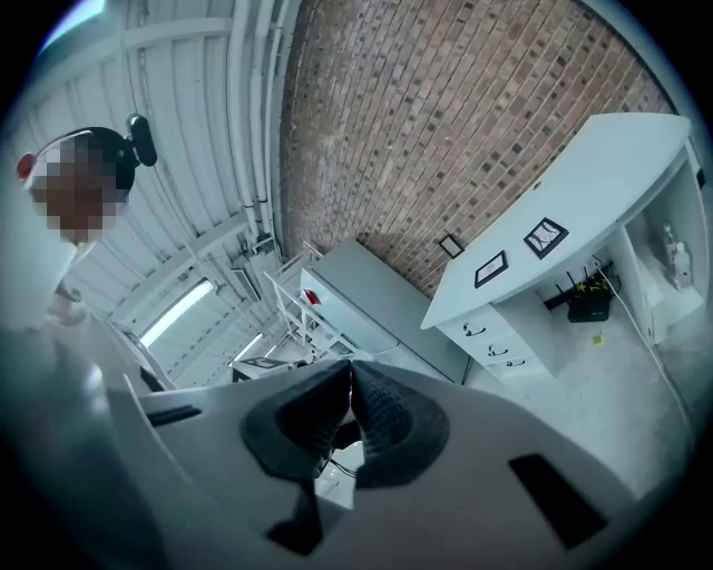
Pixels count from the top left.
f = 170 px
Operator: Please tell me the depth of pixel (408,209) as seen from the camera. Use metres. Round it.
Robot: 1.07
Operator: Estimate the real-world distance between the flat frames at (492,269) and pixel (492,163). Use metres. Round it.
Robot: 0.58
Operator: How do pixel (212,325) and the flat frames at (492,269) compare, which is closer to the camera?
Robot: flat frames at (492,269)
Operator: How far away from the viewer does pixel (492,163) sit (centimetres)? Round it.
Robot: 60
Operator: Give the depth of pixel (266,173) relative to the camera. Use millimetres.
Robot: 1359
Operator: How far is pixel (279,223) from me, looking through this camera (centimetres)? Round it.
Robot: 221
